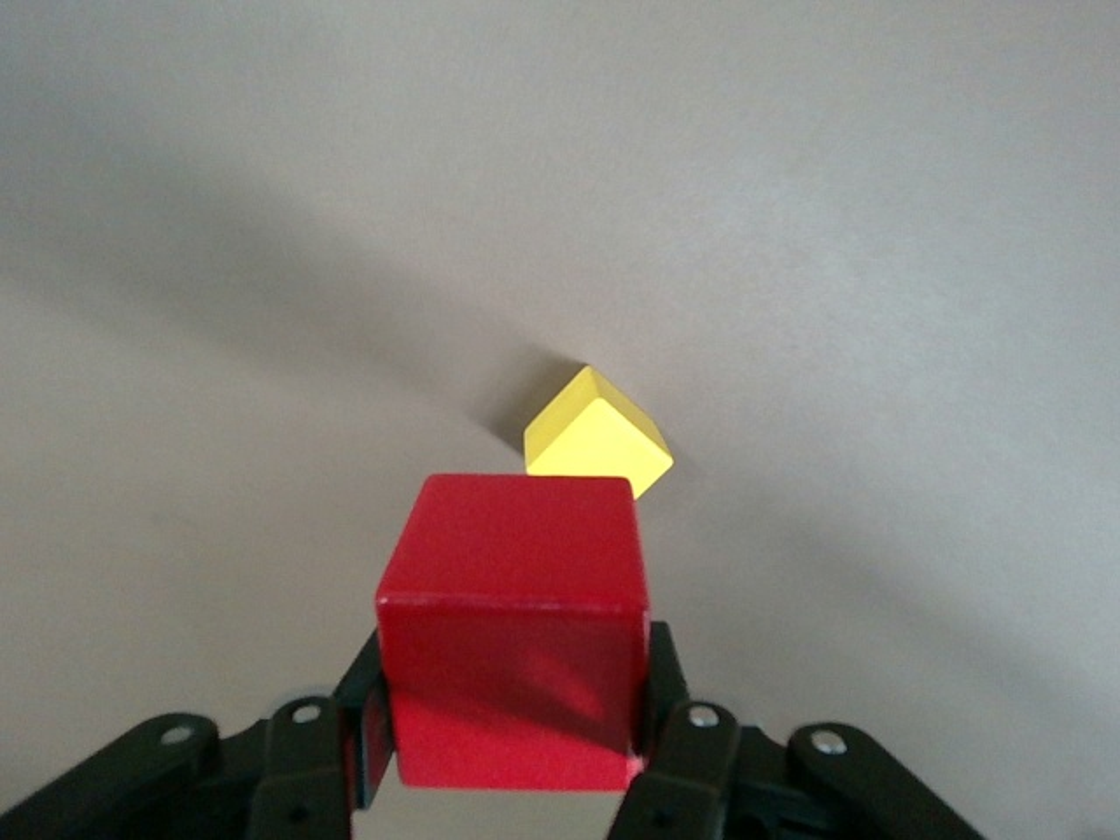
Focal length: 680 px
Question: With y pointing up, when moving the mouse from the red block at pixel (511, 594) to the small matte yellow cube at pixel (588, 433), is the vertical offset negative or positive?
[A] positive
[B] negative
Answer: A

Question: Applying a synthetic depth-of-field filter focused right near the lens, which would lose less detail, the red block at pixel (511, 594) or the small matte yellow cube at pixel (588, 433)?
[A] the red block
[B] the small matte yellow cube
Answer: A

